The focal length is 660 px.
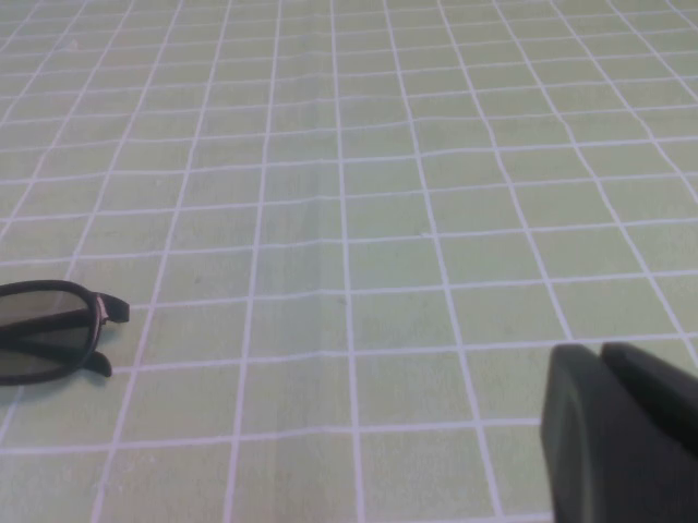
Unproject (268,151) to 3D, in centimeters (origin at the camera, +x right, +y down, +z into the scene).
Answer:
(-5.3, -8.4, 44.6)

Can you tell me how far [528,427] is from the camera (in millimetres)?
273

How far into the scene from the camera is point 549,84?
50.7cm

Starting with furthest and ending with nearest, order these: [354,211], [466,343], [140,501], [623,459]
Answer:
[354,211] → [466,343] → [140,501] → [623,459]

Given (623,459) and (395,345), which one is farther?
(395,345)

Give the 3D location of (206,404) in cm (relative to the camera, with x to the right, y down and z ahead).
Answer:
(-6.2, 5.7, 29.2)

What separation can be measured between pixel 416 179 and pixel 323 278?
0.107 m

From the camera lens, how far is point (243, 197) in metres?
0.414

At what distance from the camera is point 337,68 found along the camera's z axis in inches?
21.11

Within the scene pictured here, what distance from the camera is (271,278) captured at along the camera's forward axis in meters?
0.356

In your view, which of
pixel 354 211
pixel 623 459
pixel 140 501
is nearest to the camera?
pixel 623 459

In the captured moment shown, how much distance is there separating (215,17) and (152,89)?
5.69 inches

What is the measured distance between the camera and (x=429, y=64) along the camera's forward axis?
1.761 feet

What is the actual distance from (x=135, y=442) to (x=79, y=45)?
43.2 centimetres

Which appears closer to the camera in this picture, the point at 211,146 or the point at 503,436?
the point at 503,436

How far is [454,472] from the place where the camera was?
0.259 m

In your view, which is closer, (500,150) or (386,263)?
(386,263)

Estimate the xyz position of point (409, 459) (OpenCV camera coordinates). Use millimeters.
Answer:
(25, 74, 265)

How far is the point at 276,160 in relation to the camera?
43.9 cm

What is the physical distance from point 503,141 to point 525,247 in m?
0.118

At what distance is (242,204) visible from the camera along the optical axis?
1.350 feet

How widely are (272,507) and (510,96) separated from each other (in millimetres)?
363

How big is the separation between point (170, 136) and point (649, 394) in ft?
1.387
